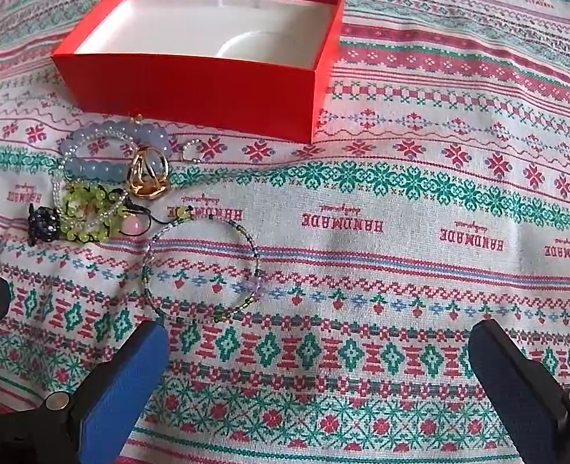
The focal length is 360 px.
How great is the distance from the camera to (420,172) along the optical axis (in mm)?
180

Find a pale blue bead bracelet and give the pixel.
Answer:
[101, 166]

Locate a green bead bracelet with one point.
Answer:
(87, 212)

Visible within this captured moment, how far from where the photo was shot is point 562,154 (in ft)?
0.63

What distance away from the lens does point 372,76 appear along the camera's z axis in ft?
0.76

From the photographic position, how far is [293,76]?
6.37 inches

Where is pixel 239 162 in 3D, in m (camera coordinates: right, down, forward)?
(-0.026, -0.039, 0.200)

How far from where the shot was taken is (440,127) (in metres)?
0.20

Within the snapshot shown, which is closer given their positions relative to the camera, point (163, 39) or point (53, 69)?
point (163, 39)

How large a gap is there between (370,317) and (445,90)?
170mm

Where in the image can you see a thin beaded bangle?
[203, 273]

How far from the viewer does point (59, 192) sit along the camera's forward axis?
19.4 cm

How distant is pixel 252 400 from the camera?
134mm

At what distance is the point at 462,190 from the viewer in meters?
0.18

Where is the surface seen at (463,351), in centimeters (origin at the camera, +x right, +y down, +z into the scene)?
(8.1, 5.6, 14.4)

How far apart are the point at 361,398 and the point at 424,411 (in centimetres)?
3.0

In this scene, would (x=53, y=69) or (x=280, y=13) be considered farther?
(x=53, y=69)

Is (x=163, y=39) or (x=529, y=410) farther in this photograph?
(x=163, y=39)

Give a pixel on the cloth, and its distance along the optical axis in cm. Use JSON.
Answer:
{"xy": [449, 236], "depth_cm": 17.2}

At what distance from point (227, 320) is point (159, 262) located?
0.155 ft
